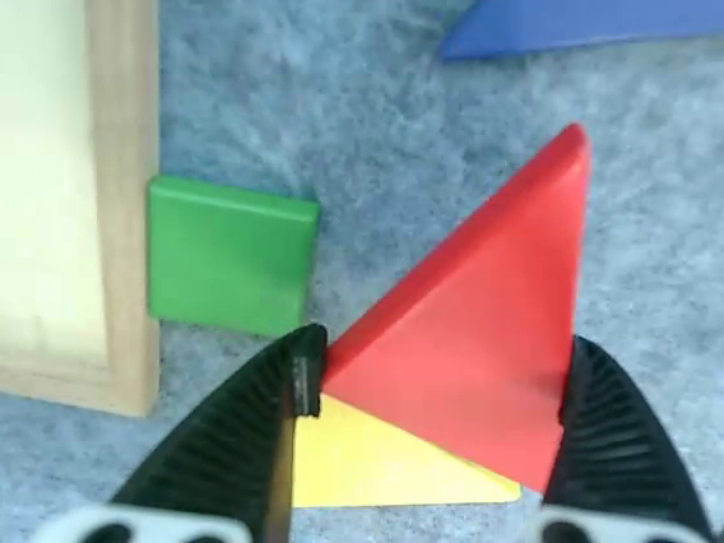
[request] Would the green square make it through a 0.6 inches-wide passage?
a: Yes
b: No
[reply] b
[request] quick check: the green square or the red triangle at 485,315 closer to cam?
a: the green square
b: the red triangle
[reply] b
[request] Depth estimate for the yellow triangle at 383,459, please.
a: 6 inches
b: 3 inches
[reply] a
